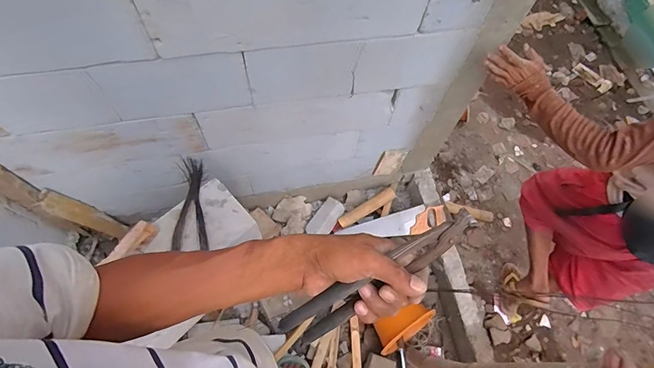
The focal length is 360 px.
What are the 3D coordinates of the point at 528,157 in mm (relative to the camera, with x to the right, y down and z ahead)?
(1147, -149, 2051)

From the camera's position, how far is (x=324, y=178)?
1517 mm

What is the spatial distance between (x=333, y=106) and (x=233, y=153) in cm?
37.9

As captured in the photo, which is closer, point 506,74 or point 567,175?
point 506,74

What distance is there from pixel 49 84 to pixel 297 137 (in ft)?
2.139

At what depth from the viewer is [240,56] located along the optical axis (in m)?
0.826

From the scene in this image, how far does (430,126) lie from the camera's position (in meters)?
1.258

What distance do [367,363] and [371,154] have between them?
2.594 ft

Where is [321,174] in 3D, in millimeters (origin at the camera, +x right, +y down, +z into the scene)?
(-23, -40, 1474)

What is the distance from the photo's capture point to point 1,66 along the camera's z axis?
0.730m

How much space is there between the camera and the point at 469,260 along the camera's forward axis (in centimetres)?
176.5

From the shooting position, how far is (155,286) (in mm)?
358

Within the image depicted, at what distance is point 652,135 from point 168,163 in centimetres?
127.2

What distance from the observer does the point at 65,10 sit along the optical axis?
0.650 m

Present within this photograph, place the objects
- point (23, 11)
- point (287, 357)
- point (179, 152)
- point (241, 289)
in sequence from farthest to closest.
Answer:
1. point (287, 357)
2. point (179, 152)
3. point (23, 11)
4. point (241, 289)

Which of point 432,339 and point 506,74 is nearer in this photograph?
point 506,74

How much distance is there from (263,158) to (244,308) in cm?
60.9

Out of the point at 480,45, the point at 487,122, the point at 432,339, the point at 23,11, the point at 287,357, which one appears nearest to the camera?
the point at 23,11

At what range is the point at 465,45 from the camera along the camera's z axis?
93.8 cm

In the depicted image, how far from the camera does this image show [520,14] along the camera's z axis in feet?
2.894

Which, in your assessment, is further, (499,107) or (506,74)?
(499,107)

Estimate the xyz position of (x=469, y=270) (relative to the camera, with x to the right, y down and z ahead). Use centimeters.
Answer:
(68.7, 41.7, 173.8)

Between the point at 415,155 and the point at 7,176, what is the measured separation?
4.365 ft
